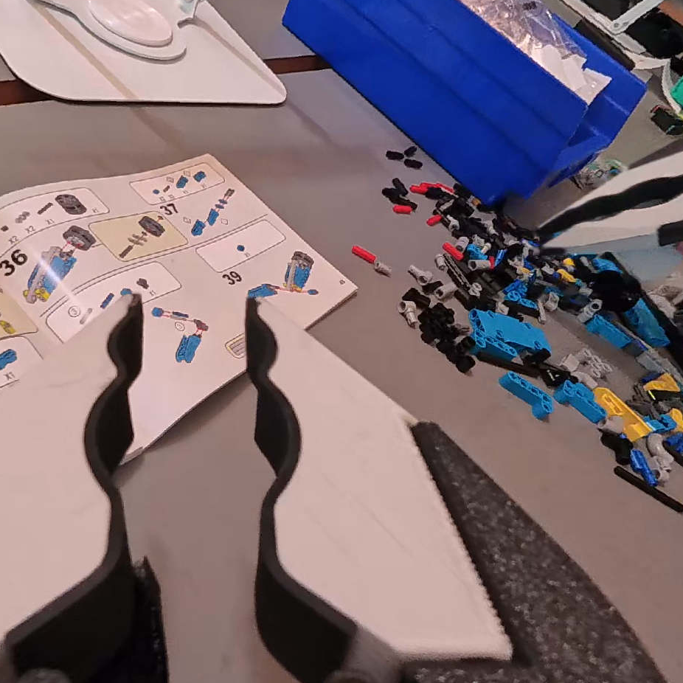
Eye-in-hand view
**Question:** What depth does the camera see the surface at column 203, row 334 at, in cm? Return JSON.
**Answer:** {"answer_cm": 25.8}

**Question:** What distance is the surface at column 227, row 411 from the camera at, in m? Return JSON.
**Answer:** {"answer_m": 0.254}

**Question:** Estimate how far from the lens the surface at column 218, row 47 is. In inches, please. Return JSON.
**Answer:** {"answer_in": 18.3}

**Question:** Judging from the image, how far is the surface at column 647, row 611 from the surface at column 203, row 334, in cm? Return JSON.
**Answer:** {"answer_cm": 25.5}

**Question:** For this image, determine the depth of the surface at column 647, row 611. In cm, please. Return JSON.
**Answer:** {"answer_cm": 32.8}

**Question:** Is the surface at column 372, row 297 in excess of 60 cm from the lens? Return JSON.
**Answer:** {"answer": false}

